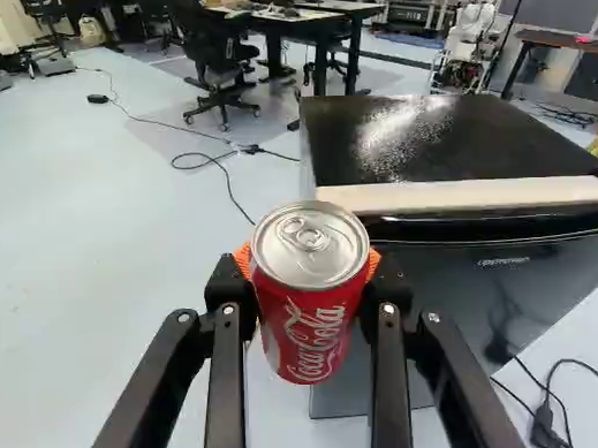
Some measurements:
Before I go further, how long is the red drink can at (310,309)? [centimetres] About 11.2 cm.
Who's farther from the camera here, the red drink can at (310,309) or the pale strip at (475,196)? The pale strip, it's more distant.
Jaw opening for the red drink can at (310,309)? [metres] Roughly 0.050 m.
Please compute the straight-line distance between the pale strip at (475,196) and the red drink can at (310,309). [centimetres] Best guess: 32.7 cm.
